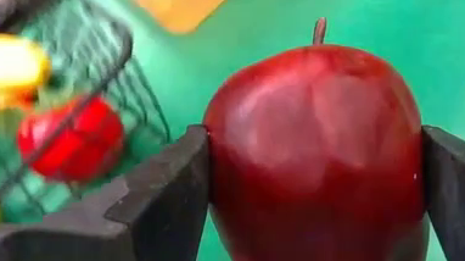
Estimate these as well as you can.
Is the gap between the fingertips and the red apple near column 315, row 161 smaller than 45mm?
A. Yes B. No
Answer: A. Yes
